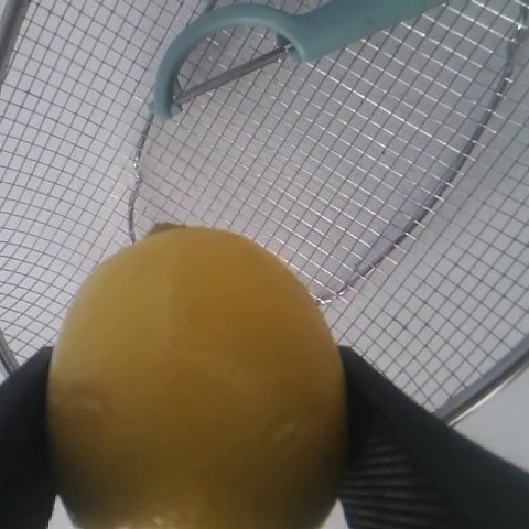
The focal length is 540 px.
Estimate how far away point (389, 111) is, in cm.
22.6
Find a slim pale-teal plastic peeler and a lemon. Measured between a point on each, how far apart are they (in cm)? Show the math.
Slim pale-teal plastic peeler: pixel (325, 30), depth ≈ 20.7 cm
Lemon: pixel (197, 390), depth ≈ 8.3 cm
Offset in the image plane ≈ 11.4 cm
Depth offset = 20.7 - 8.3 = 12.4 cm
Straight-line distance = sqrt(offset in the image plane^2 + depth offset^2) = sqrt(11.4^2 + 12.4^2) = 16.8 cm
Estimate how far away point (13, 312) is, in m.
0.298
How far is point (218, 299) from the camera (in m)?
0.090
